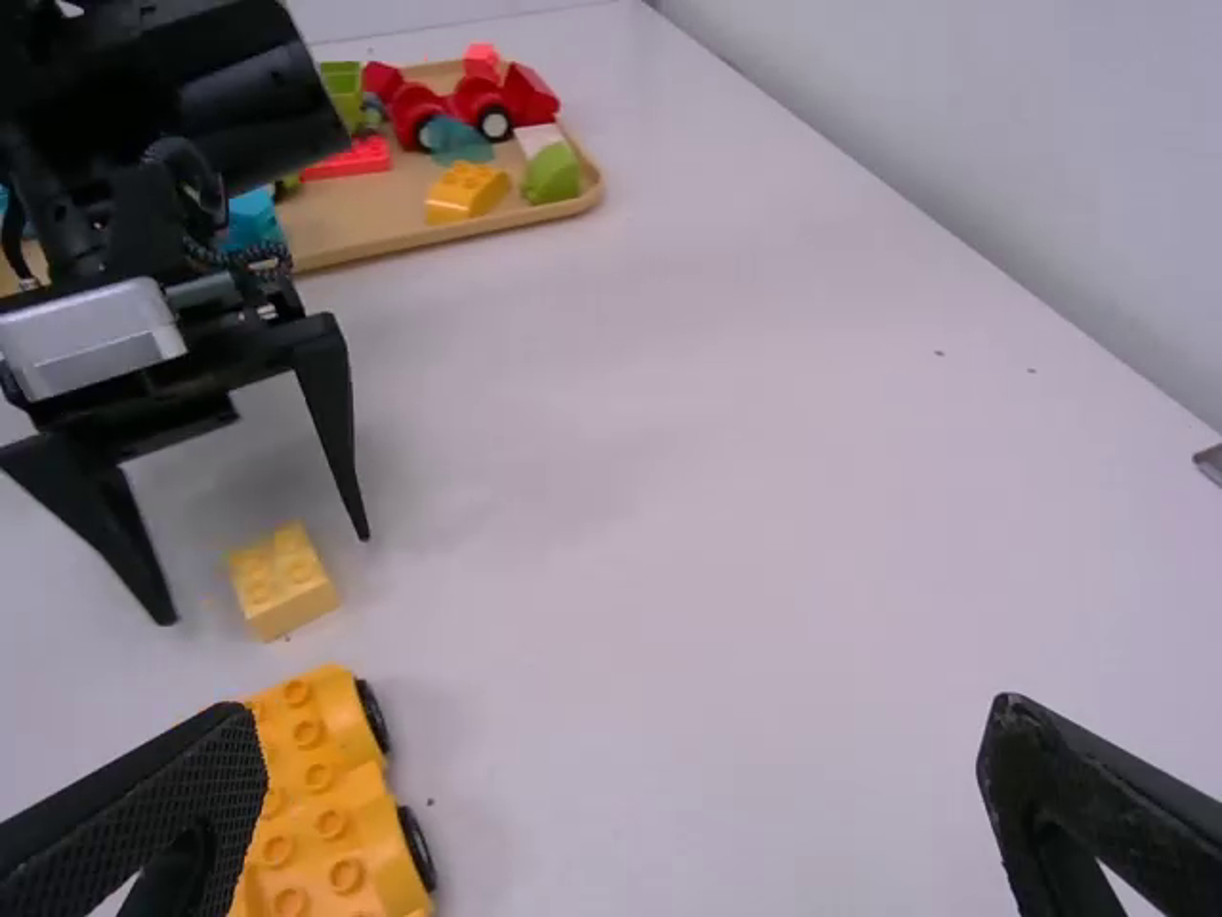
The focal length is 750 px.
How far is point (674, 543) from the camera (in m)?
0.322
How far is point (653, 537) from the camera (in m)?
0.325
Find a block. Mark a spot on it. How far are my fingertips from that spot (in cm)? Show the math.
Where the fingertips would meet: pixel (618, 741), depth: about 9.5 cm
Block: pixel (281, 583), depth: about 28.6 cm
Ahead = object depth - fingertip depth = 28.6 - 9.5 = 19.1 cm
Right of the fingertips: about -12.8 cm
Down from the fingertips: about 1.0 cm
Distance = sqrt(ahead^2 + right^2 + down^2) = sqrt(19.1^2 + (-12.8)^2 + 1.0^2) = 23.0 cm
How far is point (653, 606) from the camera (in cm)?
30.2
